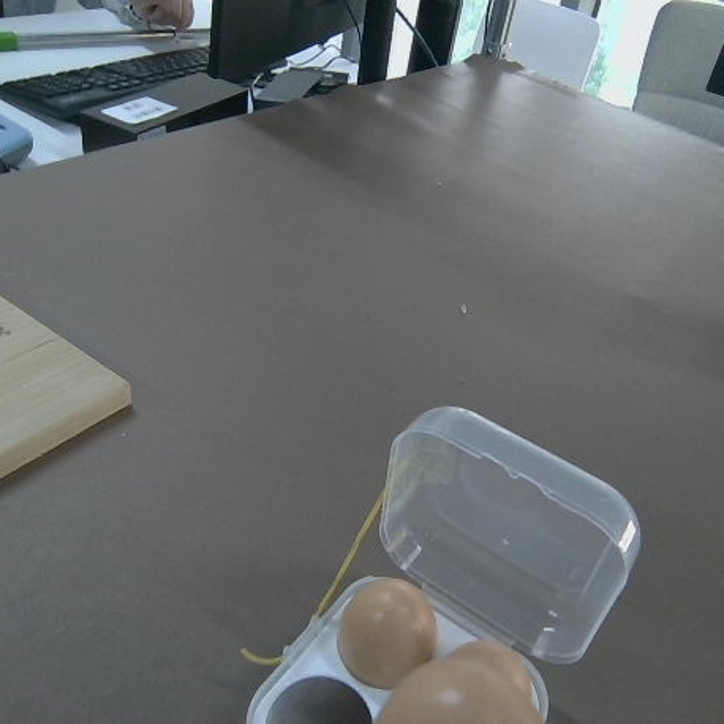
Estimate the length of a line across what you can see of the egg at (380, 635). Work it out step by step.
Real size ≈ 4.3 cm
Opposite edges: (343, 663), (426, 601)
Apparent size = sqrt((426 - 343)^2 + (663 - 601)^2) = 104 px
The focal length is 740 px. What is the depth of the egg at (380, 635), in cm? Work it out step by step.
Depth = focal length * real size / apparent size = 740 * 4.3 / 104 = 30.6 cm
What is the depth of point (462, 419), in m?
0.291
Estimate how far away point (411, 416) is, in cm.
49.3
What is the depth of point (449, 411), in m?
0.294
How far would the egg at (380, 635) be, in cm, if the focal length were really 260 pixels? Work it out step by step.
Depth = focal length * real size / apparent size = 260 * 4.3 / 104 = 10.8 cm
